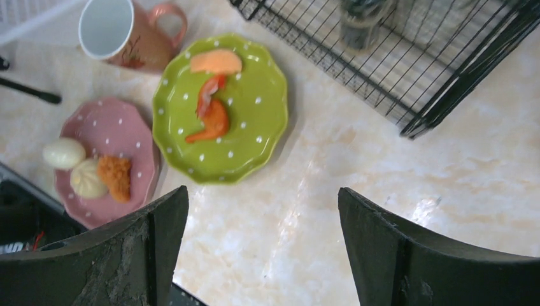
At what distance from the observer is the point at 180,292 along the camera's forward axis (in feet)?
1.242

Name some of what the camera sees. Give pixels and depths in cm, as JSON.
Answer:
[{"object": "green plate", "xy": [248, 127], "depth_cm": 35.2}]

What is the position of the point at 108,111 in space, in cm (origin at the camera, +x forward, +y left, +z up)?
(41.8, 24.7, 6.7)

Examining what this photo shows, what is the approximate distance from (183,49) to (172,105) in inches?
3.33

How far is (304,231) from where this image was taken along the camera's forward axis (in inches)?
13.12

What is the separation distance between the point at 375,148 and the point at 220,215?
8.37 inches

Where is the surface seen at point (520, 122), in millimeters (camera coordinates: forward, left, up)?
(275, -253, 33)

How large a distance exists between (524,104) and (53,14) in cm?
53.7

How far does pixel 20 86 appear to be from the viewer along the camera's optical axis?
1.394 feet

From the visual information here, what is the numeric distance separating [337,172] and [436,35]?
0.550ft

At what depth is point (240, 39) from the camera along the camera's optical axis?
0.348 m

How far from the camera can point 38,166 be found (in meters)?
0.475

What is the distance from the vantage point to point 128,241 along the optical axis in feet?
0.277

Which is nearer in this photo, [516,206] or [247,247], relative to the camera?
[516,206]

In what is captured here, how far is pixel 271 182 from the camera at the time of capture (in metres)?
0.349

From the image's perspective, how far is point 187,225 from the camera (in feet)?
1.251

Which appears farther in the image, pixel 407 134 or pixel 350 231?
pixel 407 134

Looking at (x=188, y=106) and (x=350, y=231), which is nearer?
(x=350, y=231)
